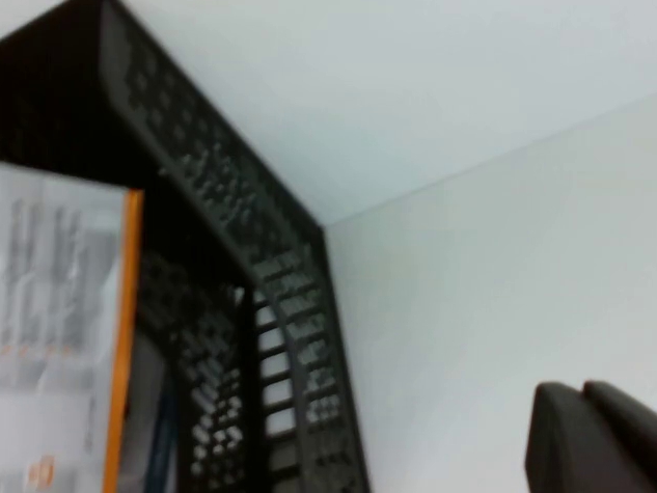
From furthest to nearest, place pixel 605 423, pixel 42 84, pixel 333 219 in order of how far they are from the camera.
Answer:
pixel 333 219 → pixel 42 84 → pixel 605 423

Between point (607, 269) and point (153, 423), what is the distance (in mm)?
340

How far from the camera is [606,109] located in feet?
1.656

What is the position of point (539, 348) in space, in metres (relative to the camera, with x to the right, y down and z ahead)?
(0.151, 0.073, 0.452)

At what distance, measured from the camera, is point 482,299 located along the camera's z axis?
48.9 centimetres

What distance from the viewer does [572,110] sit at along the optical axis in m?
0.501

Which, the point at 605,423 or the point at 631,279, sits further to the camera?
the point at 631,279

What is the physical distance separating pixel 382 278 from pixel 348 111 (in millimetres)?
147

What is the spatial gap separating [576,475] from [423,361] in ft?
1.336

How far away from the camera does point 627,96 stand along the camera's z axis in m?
0.495

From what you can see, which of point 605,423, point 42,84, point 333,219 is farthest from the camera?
point 333,219

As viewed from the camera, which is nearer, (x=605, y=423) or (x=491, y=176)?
(x=605, y=423)

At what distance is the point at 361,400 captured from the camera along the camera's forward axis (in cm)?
49.4

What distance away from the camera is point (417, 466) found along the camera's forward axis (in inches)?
17.72

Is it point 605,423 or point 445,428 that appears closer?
point 605,423

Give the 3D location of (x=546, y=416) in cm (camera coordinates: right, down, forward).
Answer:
(3.7, 2.9, 10.7)

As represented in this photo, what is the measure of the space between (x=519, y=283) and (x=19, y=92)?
370 millimetres

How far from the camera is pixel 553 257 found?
0.479 metres

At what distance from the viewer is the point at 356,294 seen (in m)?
0.542

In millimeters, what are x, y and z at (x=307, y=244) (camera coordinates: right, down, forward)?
(-17, -2, 509)

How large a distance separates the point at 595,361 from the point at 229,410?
26.3 centimetres

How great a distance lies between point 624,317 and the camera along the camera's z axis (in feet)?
1.431

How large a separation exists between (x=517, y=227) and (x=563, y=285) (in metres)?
0.062
